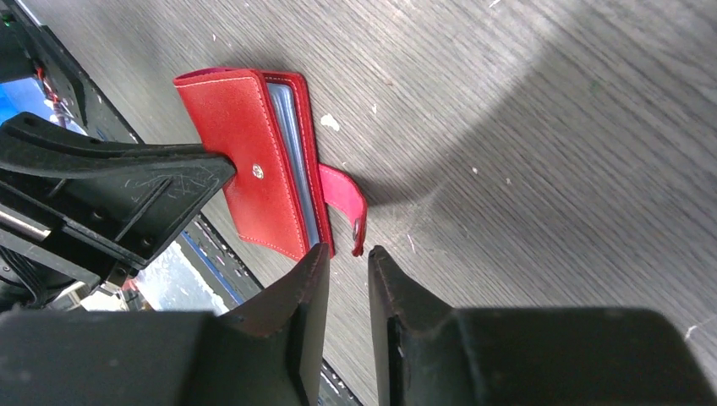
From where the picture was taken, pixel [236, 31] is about 17cm away.
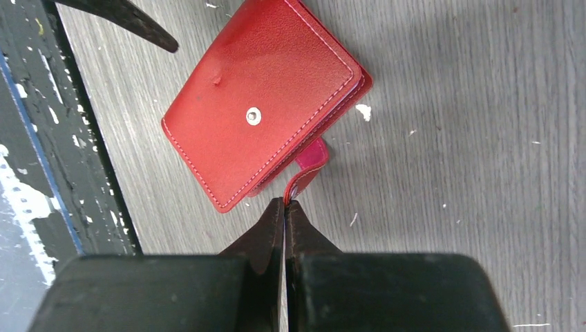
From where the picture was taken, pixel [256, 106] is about 15cm away.
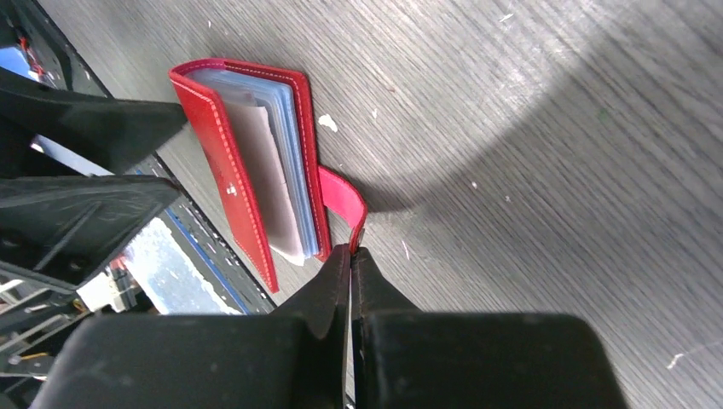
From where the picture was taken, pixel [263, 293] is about 31cm away.
